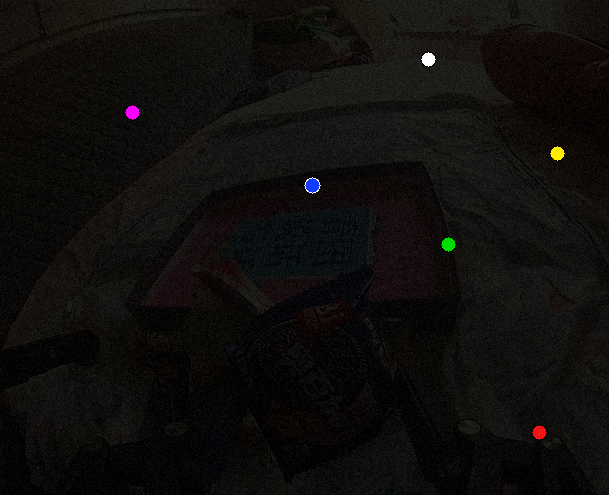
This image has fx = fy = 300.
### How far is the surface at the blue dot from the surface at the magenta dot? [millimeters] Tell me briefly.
~761 millimeters

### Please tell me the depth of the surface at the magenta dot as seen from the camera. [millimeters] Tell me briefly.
It's about 764 millimeters away.

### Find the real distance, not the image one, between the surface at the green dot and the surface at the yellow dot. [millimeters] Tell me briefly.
Around 396 millimeters.

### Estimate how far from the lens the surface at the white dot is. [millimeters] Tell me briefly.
It's roughly 1369 millimeters from the lens.

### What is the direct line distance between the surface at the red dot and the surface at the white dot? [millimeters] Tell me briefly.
1844 millimeters or so.

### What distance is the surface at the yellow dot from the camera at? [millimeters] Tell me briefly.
Roughly 362 millimeters.

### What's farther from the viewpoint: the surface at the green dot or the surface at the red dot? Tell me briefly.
My answer is the surface at the green dot.

